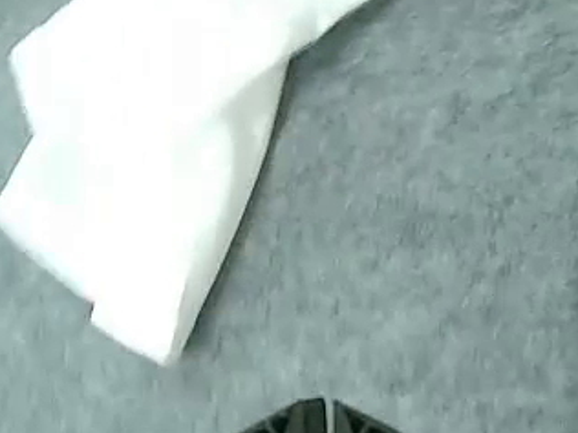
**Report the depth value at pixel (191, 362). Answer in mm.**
339 millimeters

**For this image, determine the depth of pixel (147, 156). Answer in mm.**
340 millimeters

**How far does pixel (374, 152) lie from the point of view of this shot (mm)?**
326 millimeters

